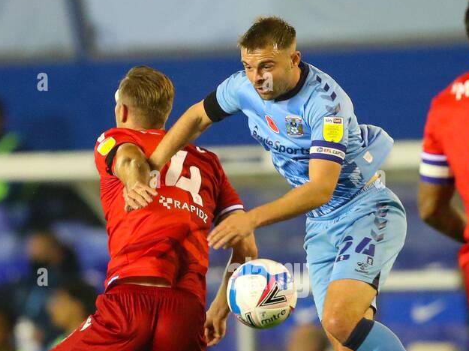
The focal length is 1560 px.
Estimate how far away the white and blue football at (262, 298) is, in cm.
649.6
